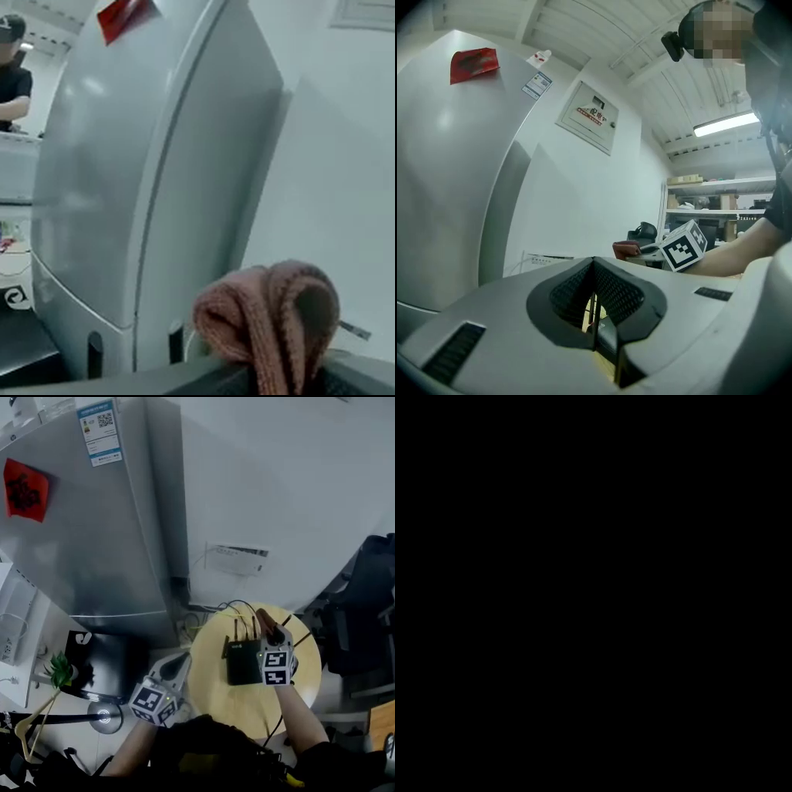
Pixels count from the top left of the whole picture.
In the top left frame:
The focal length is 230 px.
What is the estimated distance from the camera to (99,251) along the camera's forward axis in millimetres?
503

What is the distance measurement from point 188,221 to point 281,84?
633mm

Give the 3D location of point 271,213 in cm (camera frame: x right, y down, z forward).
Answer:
(19.2, 4.2, 58.2)

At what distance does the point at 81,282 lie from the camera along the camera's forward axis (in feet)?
1.80

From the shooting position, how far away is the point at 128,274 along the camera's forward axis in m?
0.47

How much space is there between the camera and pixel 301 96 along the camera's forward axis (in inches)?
22.06

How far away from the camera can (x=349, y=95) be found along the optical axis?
18.25 inches

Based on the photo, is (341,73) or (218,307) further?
(341,73)

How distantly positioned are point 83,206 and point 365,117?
685 mm

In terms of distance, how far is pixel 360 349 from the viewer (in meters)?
0.35

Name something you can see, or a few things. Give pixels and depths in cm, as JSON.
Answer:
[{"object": "pink cloth", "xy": [274, 313], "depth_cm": 7.4}]

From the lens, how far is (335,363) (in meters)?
0.06

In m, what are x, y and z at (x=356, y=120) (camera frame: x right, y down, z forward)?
(0.360, -0.202, 0.444)

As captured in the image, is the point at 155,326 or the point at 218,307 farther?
the point at 155,326

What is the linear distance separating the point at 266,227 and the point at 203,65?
41.6cm

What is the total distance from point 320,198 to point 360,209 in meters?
0.10

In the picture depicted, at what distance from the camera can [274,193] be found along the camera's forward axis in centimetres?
58.2
